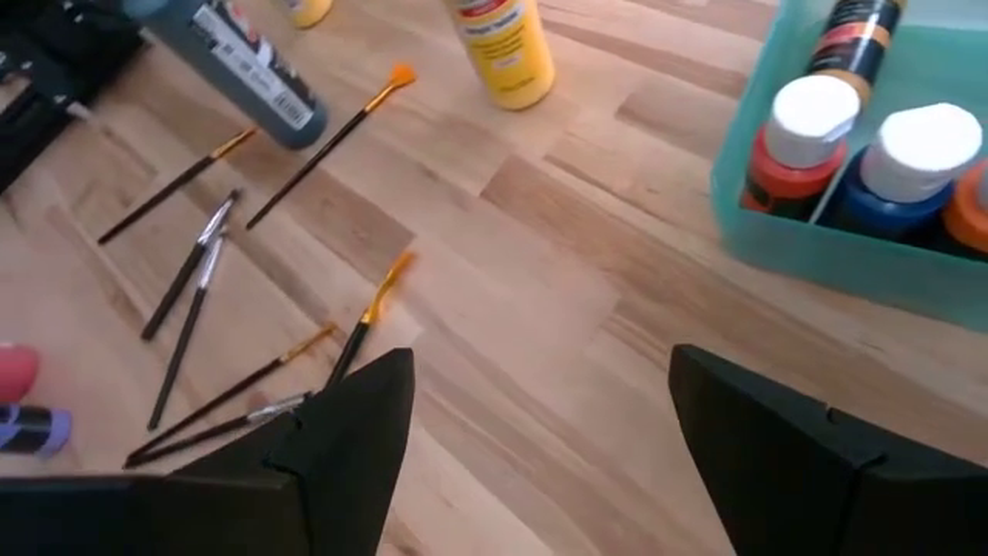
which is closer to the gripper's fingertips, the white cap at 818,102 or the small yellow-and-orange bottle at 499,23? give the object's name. the white cap
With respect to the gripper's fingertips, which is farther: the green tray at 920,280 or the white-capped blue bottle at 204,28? the white-capped blue bottle
